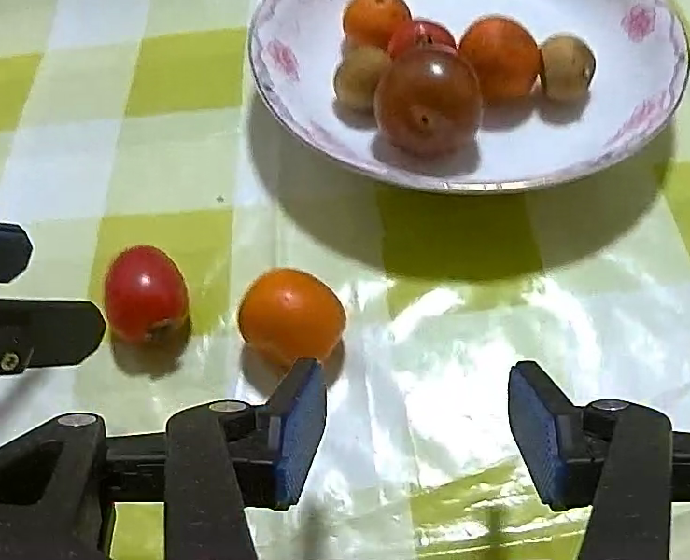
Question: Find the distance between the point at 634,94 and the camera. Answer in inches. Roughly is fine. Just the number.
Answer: 10

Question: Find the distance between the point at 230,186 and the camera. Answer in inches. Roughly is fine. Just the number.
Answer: 11

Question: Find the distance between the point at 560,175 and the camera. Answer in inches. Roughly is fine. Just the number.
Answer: 8

